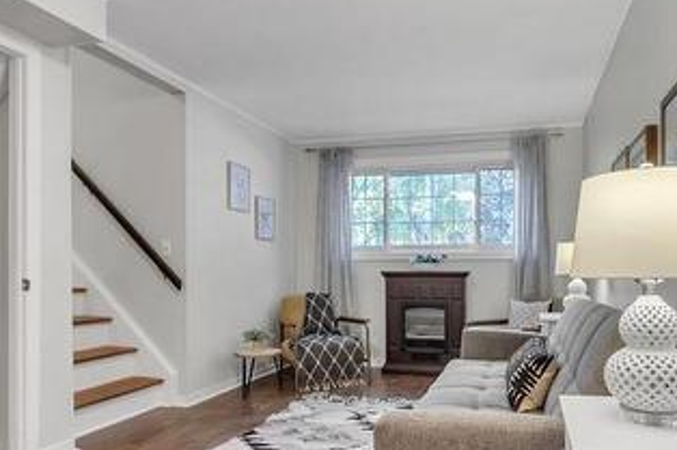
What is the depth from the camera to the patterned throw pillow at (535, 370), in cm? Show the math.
Edges: (546, 338), (515, 412)
True span parallel to the image plane ~ 32.3 cm
Span in pixels = sqrt((546 - 515)**2 + (412 - 338)**2) = 80 px
Focal length ~ 550 px
Depth = focal length * true span / span in pixels = 550 * 32.3 / 80 = 222.1 cm
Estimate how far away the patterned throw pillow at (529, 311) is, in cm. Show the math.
Edges: (509, 310), (548, 310)
True span parallel to the image plane ~ 36.6 cm
Span in pixels = 548 - 509 = 39 px
Depth = focal length * true span / span in pixels = 550 * 36.6 / 39 = 516.2 cm
